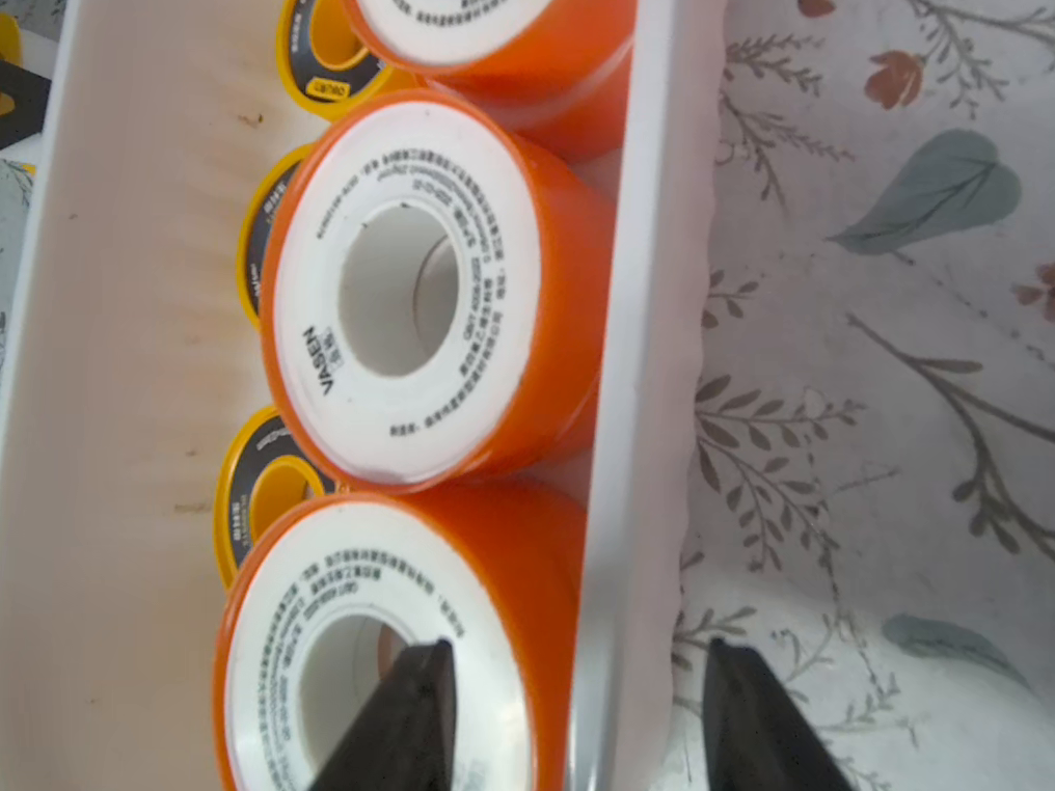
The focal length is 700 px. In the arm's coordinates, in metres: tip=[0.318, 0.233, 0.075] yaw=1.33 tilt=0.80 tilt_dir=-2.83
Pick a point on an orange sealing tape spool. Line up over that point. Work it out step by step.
Orange sealing tape spool: pixel (441, 191)
Going straight down, the gripper lands at: (578, 690)
Gap right in the image ≈ -0.035 m
Gap up in the image ≈ 0.075 m
Image right, in the arm's axes = (cos(yaw), sin(yaw)) = (cos(1.33), sin(1.33)) = (0.238, 0.971)
Image up, in the arm's axes = (-sin(yaw), cos(yaw)) = (-0.971, 0.238)
Move = gap right · image right + gap up · image up = -0.035 · (0.238, 0.971) + 0.075 · (-0.971, 0.238) = (-0.081, -0.016) m
New position = tip + move = (0.318, 0.233) + (-0.081, -0.016) = (0.237, 0.217) m
Distance to move = √((-0.081)² + (-0.016)²) = 0.083 m
Lined up before the move (within 0.02 m)? 0.083 ≥ 0.02, so no
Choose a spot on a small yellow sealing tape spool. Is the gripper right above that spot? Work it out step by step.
Small yellow sealing tape spool: pixel (330, 75)
Going straight down, the gripper lands at: (578, 690)
Gap right in the image ≈ -0.100 m
Gap up in the image ≈ 0.126 m
Image right, in the arm's axes = (cos(yaw), sin(yaw)) = (cos(1.33), sin(1.33)) = (0.238, 0.971)
Image up, in the arm's axes = (-sin(yaw), cos(yaw)) = (-0.971, 0.238)
Move = gap right · image right + gap up · image up = -0.100 · (0.238, 0.971) + 0.126 · (-0.971, 0.238) = (-0.146, -0.067) m
New position = tip + move = (0.318, 0.233) + (-0.146, -0.067) = (0.172, 0.166) m
Distance to move = √((-0.146)² + (-0.067)²) = 0.161 m
Lined up (within 0.02 m)? 0.161 ≥ 0.02, so no
